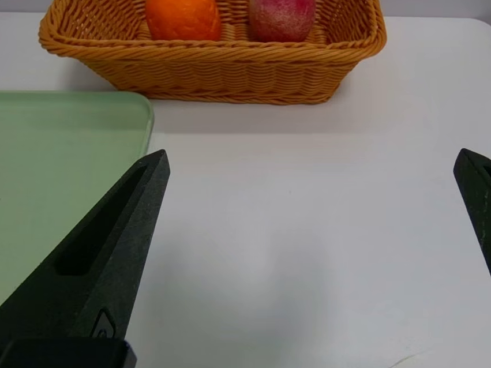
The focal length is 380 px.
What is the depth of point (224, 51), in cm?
30.0
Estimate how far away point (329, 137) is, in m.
0.369
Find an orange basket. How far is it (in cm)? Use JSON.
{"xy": [237, 70], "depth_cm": 33.5}
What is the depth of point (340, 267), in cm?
28.6
